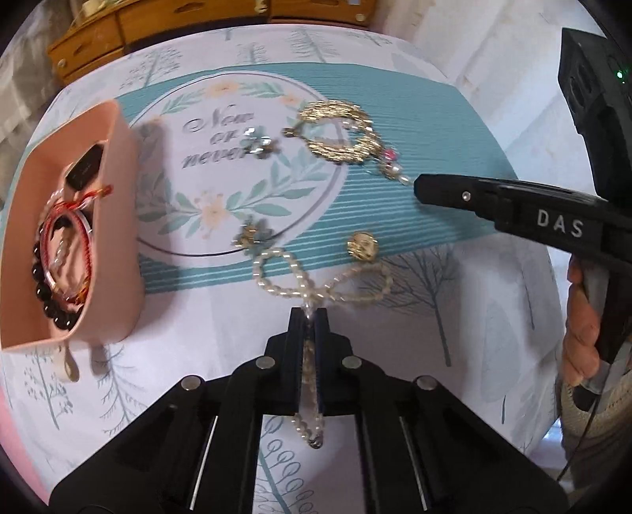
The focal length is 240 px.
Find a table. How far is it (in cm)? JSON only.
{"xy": [454, 316], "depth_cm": 14.2}
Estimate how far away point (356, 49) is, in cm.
25.0
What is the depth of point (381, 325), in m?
0.135
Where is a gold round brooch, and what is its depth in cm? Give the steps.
Position in the image: (362, 246)
Edges: (362, 231), (362, 261)
Span in the image = 261 − 231 = 30 px
Physical span ≈ 1.9 cm
Distance = focal length × physical span / span in the image = 240 × 1.9 / 30 = 15.2 cm
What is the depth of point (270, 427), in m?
0.107
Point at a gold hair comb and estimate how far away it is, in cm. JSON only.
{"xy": [339, 133], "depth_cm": 18.0}
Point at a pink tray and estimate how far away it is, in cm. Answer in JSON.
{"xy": [122, 222], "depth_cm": 11.2}
